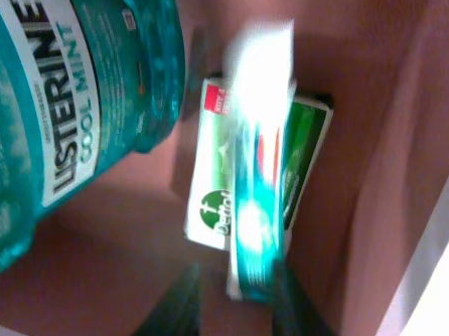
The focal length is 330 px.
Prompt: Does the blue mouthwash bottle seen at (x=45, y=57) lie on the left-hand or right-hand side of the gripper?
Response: It's left for the blue mouthwash bottle seen at (x=45, y=57).

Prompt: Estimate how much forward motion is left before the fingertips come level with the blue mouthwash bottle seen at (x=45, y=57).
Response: Roughly 0.009 m.

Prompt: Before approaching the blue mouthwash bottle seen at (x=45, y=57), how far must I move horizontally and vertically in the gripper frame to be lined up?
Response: Aligning the claw with the blue mouthwash bottle seen at (x=45, y=57) in the gripper's frame takes 0.044 m left and 0.061 m up.

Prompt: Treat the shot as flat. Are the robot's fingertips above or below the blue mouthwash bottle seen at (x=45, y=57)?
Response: The robot's fingertips appear below the blue mouthwash bottle seen at (x=45, y=57) in the shot.

